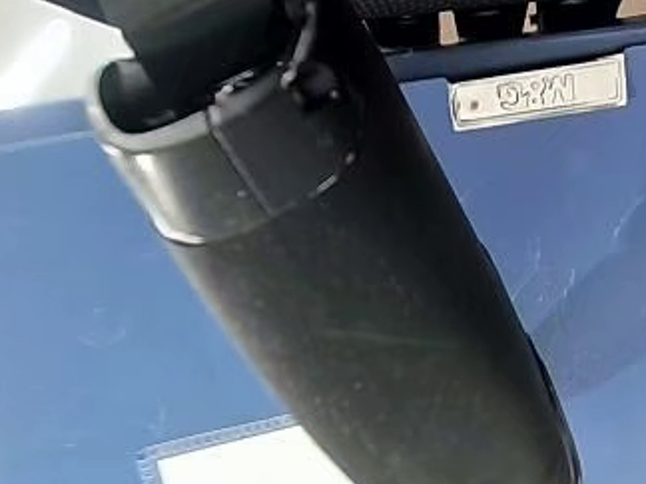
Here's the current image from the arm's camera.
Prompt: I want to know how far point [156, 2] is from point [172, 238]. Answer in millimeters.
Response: 23 mm

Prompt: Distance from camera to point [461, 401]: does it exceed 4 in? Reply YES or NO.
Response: NO

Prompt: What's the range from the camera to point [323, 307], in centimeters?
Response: 6.5 cm

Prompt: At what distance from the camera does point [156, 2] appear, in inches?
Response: 2.1 in

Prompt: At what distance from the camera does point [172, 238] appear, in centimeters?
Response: 6.5 cm

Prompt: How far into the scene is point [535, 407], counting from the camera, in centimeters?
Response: 8.2 cm

